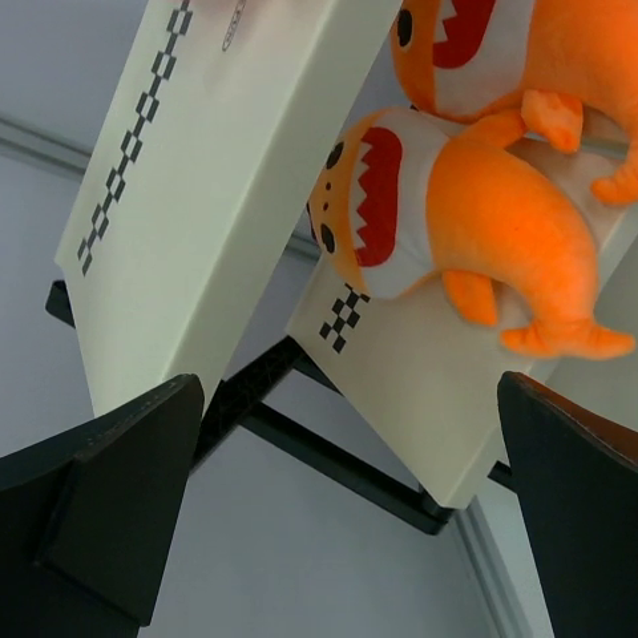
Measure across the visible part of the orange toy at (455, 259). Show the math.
True size ≈ 12.3 cm
Endpoints: (393, 298), (562, 195)
Size in pixels = √((562 − 393)² + (298 − 195)²) = 198 px
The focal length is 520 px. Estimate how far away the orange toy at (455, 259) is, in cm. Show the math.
Distance from the camera = focal length × true size ÷ size in pixels = 520 × 12.3 ÷ 198 = 32.3 cm
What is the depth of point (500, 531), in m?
0.53
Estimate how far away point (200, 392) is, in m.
0.15
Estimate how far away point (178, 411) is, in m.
0.13
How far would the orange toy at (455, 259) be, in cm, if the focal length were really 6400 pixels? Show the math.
Distance from the camera = focal length × true size ÷ size in pixels = 6400 × 12.3 ÷ 198 = 397.6 cm
